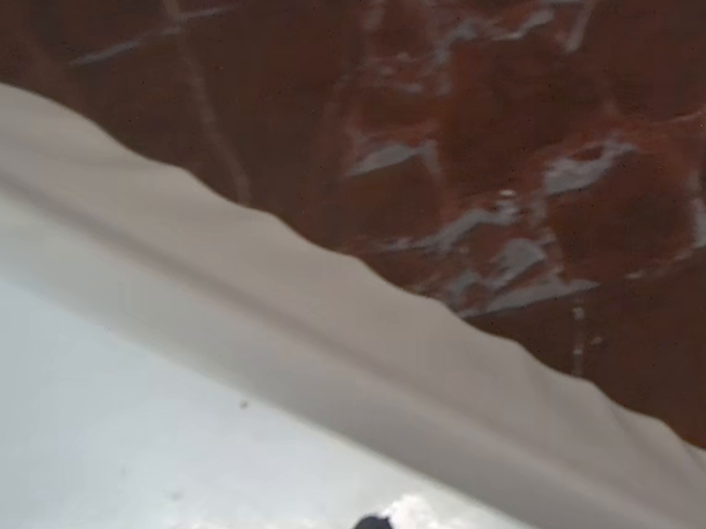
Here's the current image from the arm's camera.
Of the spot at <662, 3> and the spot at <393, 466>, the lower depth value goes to the spot at <662, 3>.
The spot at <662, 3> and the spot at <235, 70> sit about 8 cm from each other.
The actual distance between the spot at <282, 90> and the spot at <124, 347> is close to 5 cm.
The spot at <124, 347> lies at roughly 13 cm from the camera.
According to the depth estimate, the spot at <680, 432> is 12 cm from the camera.
